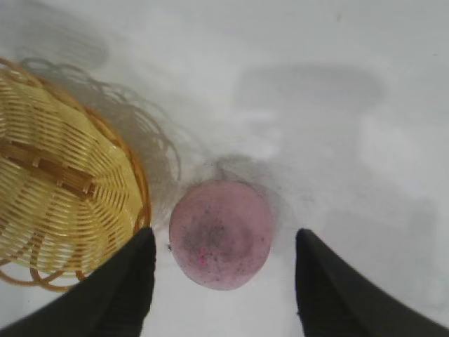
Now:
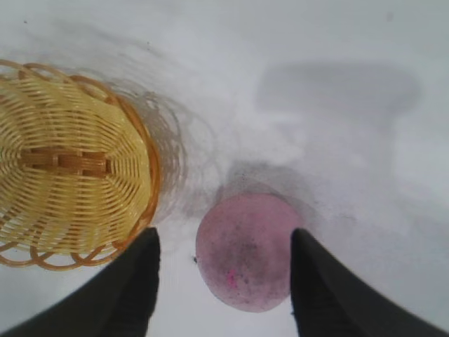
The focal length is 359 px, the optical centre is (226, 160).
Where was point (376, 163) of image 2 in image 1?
[331, 150]
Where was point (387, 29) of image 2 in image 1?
[337, 27]
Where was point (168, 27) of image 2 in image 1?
[135, 26]
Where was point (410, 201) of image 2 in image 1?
[361, 183]
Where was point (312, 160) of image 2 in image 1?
[274, 148]
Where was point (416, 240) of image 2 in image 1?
[367, 217]
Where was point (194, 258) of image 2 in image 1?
[169, 246]
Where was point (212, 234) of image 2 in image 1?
[183, 219]
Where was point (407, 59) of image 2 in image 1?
[355, 54]
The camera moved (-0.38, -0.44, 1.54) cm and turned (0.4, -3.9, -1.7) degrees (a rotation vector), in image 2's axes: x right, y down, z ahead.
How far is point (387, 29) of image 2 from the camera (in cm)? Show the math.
Same point in image 1: (337, 27)
Lens distortion: small
Corrected for the turn = (337, 27) rotated by (-0.4, 3.9, 1.7) degrees = (368, 30)
Parallax in x = 368 − 387 = -19 px
Pixels from centre = 368 − 226 = 142 px
Depth = (focal length × move right − pixels from centre × move ahead) / parallax = (359 × (-0.38) − 142 × 1.54) / (-19) = (-136.42 − 218.68) / (-19) = -355.1 / (-19) = 18.7 cm
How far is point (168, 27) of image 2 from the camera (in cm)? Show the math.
Same point in image 1: (135, 26)
Lens distortion: small
Corrected for the turn = (135, 26) rotated by (-0.4, 3.9, 1.7) degrees = (165, 29)
Parallax in x = 165 − 168 = -3 px, too small to triangulate
Depth ≈ 23.0 cm
